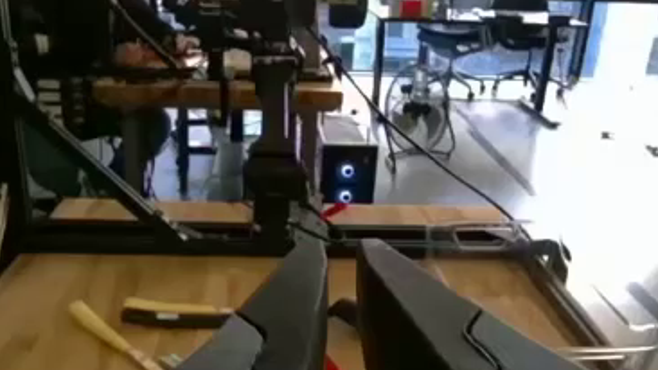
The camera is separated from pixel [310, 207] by 0.87 metres.
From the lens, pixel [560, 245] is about 0.85 metres away.
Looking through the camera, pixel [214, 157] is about 3.24 metres away.
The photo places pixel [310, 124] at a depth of 1.75 metres.
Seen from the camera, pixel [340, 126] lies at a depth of 2.92 metres.
